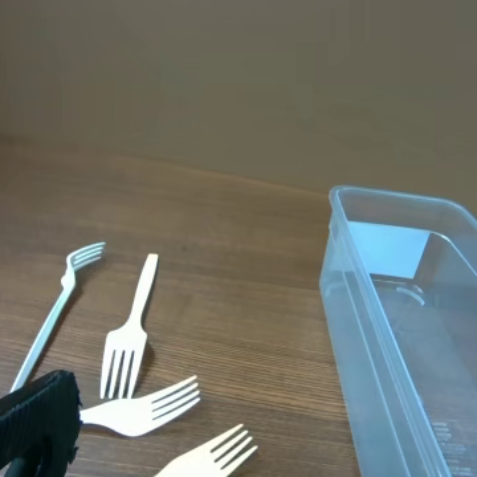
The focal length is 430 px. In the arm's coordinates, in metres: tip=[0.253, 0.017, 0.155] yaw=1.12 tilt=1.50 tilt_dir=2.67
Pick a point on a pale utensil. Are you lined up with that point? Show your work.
Pale utensil: at (125, 339)
Going straight down, the gripper lands: below the picture
Offset right in the picture ≈ -0.089 m
Offset up in the picture ≈ 0.171 m
Picture right, in the arm's axes = (cos(yaw), sin(yaw)) = (cos(1.12), sin(1.12)) = (0.436, 0.900)
Picture up, in the arm's axes = (-sin(yaw), cos(yaw)) = (-0.900, 0.436)
Move = offset right × picture right + offset up × picture up = -0.089 × (0.436, 0.900) + 0.171 × (-0.900, 0.436) = (-0.193, -0.006) m
New position = tip + move = (0.253, 0.017) + (-0.193, -0.006) = (0.060, 0.011) m
Length of the move = √((-0.193)² + (-0.006)²) = 0.193 m
Lined up (within 0.02 m)? 0.193 ≥ 0.02, so no
